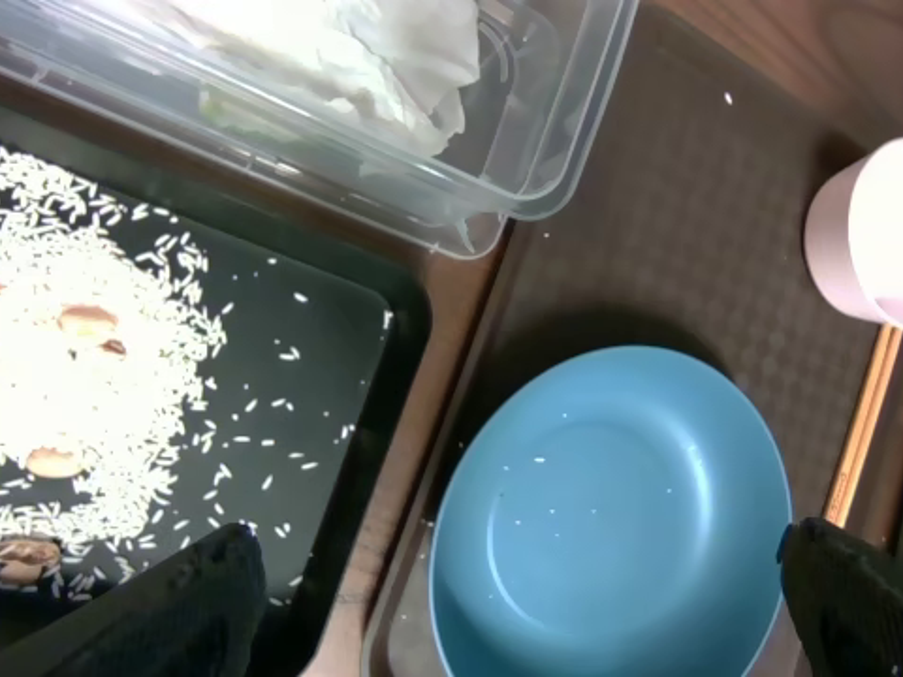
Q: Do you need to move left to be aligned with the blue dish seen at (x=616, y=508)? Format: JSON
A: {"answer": false}
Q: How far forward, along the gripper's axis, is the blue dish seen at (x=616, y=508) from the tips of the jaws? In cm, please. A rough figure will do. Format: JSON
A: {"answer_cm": 19}
